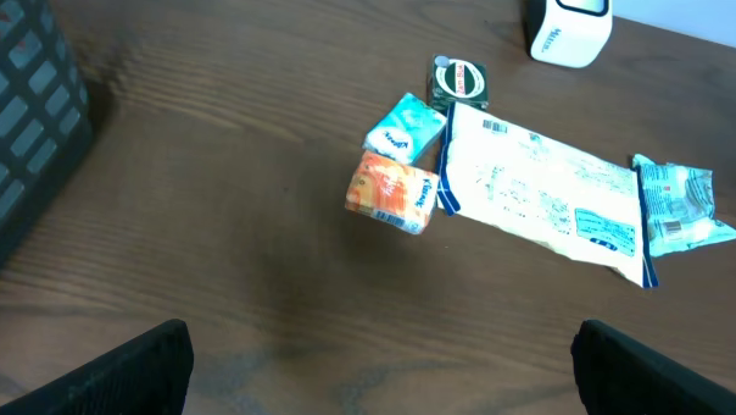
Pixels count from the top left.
> Need depth of pixel (425, 119) from the camera.
0.38 meters
> Given pixel (247, 94) and pixel (71, 104), return the one farther from the camera.
Pixel (247, 94)
> For this image, determine the depth of pixel (680, 3).
0.55 meters
> Estimate the true distance between pixel (299, 183) and pixel (71, 104).
0.18 meters
> how about pixel (299, 183), is it farther than 0.16 meters from the camera
Yep
> Say the depth of pixel (687, 236).
0.37 meters
> In this picture, how far from the camera is pixel (129, 104)?
0.37 meters
